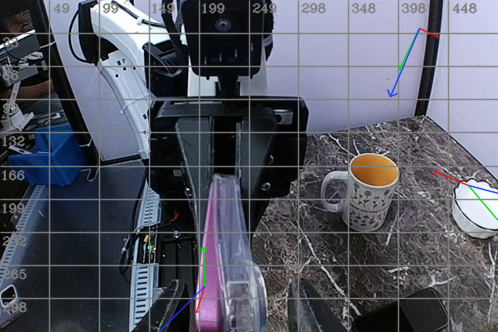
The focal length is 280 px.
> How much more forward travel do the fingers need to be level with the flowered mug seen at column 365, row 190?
27.6 centimeters
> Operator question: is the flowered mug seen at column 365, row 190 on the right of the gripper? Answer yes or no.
yes
